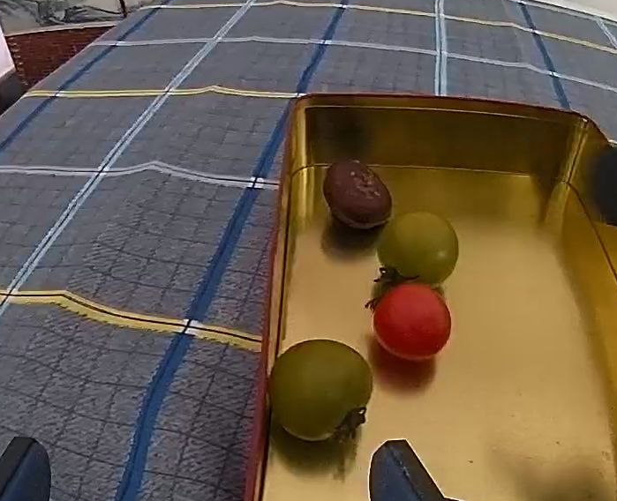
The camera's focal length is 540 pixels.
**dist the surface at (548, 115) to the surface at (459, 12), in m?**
0.311

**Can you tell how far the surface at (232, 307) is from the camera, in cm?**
24.3

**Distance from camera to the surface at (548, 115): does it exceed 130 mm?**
yep

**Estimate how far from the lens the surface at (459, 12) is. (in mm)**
535

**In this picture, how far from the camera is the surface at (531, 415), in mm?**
202

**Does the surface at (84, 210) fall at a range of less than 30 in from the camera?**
yep

